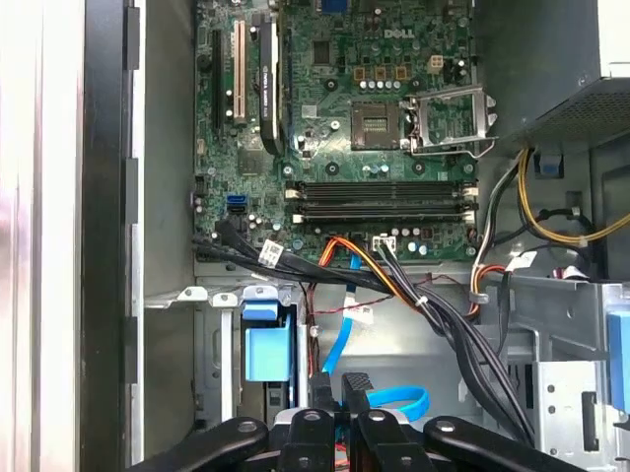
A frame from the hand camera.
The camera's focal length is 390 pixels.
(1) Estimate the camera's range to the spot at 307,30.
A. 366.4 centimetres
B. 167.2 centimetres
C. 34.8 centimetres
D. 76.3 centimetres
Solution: C.
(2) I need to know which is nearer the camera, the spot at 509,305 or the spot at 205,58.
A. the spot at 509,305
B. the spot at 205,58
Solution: A.
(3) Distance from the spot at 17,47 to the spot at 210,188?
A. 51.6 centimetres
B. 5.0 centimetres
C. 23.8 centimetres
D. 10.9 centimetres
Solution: C.
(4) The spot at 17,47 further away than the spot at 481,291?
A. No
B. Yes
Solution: B.
